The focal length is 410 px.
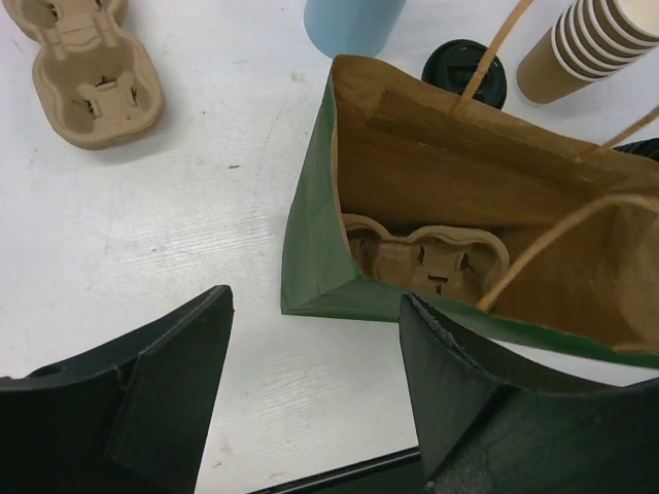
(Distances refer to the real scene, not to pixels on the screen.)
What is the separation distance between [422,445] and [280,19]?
493mm

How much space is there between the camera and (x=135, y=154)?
43.1 cm

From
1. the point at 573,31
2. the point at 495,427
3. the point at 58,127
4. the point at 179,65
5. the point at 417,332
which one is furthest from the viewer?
the point at 179,65

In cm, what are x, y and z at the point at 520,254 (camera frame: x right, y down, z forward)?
(16.6, 0.3, 34.6)

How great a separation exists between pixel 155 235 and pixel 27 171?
0.474 feet

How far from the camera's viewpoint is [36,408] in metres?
0.051

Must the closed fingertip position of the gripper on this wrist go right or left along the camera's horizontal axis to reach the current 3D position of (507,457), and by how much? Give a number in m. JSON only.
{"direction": "right", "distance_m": 0.032}

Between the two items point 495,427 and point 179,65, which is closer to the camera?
point 495,427

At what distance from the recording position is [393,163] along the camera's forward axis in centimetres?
28.0

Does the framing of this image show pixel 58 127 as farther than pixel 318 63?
No

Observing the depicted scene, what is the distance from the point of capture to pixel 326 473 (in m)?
0.434

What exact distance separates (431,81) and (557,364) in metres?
0.364

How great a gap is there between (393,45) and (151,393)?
508 mm

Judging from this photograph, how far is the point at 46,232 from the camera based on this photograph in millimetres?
411

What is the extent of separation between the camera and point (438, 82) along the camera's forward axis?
0.382 meters

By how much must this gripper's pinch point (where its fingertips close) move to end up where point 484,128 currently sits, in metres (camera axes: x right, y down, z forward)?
(0.092, -0.085, 0.073)

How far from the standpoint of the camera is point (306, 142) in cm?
46.3

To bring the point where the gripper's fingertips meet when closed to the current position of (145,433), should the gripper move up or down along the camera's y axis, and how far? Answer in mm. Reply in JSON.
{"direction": "down", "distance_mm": 20}

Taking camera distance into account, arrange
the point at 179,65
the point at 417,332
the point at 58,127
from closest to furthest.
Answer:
1. the point at 417,332
2. the point at 58,127
3. the point at 179,65

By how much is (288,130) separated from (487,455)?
1.431 feet

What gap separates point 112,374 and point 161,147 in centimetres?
41.4

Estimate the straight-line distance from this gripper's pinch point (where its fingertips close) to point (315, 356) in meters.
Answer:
0.309

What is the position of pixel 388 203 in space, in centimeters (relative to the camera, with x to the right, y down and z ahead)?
(5.1, -4.1, 34.0)

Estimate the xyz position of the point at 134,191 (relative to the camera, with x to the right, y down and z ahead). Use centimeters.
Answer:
(-20.5, -6.3, 42.8)

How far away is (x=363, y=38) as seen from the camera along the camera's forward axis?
436 mm

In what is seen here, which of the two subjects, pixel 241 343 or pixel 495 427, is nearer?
pixel 495 427

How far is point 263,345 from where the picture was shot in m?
0.435
